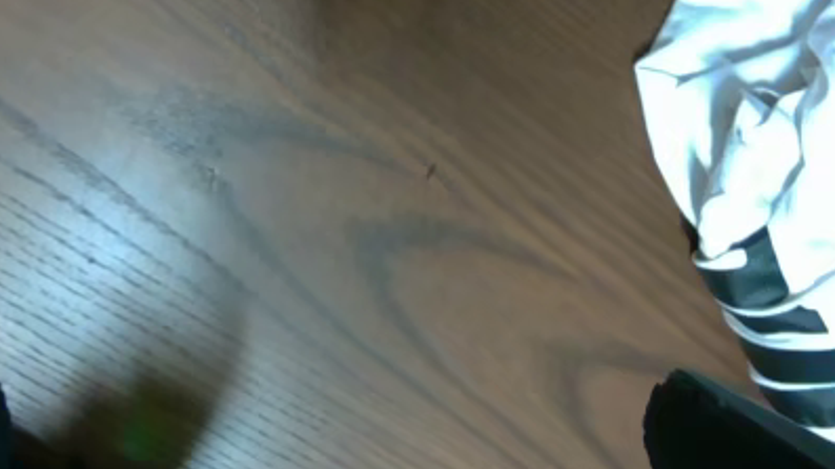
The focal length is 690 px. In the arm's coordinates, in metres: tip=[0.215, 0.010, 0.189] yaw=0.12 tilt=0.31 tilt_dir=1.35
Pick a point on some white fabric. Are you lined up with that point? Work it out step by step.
White fabric: pixel (819, 91)
Where the gripper would land: (277, 168)
Gap right in the image ≈ 0.233 m
Gap up in the image ≈ 0.035 m
Image right, in the arm's axes = (cos(yaw), sin(yaw)) = (cos(0.12), sin(0.12)) = (0.993, 0.120)
Image up, in the arm's axes = (-sin(yaw), cos(yaw)) = (-0.120, 0.993)
Move = gap right × image right + gap up × image up = 0.233 × (0.993, 0.120) + 0.035 × (-0.120, 0.993) = (0.227, 0.063) m
Goal = tip + move = (0.215, 0.010) + (0.227, 0.063) = (0.442, 0.073) m
Distance to move = √(0.227² + 0.063²) = 0.236 m
Lined up (within 0.02 m)? 0.236 ≥ 0.02, so no
